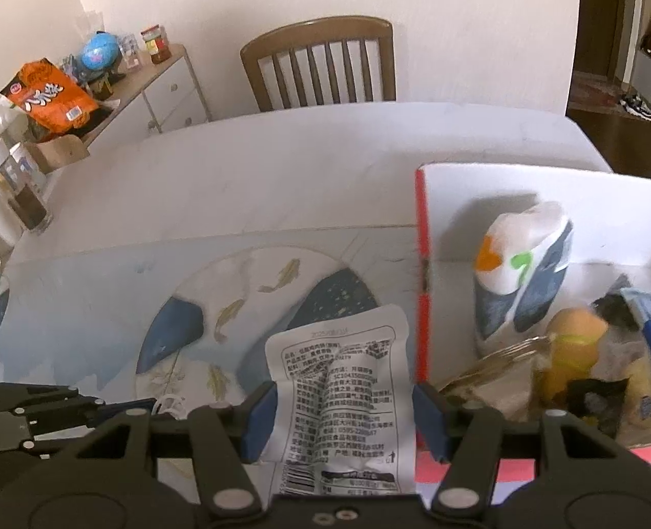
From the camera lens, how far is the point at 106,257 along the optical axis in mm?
439

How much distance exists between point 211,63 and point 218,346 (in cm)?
103.8

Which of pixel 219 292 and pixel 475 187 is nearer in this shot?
pixel 475 187

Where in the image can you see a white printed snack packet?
(341, 391)

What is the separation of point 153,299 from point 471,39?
1039mm

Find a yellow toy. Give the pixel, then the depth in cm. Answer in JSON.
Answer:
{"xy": [571, 345], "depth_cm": 21.7}

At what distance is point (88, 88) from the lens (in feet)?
2.742

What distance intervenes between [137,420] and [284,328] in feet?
0.777

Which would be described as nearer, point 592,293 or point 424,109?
point 592,293

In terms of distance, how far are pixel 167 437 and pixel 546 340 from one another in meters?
0.237

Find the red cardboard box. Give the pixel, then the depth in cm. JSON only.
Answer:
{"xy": [425, 319], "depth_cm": 19.1}

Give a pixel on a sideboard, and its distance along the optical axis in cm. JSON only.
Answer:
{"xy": [151, 94], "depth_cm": 89.3}

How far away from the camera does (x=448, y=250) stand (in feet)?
1.041

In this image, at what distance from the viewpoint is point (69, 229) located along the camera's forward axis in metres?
0.509

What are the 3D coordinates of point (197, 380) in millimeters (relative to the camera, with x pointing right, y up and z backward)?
(-108, -93, -304)

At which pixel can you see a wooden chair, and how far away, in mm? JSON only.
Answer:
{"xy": [322, 32], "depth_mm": 902}

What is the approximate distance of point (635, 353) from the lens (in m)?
0.225

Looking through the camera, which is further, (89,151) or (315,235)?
(89,151)

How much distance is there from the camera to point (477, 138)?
0.465 m

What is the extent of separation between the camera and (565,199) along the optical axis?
10.26 inches

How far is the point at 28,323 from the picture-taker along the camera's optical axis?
401 mm

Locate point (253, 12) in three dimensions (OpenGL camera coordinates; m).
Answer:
(-0.212, 0.718, -0.920)
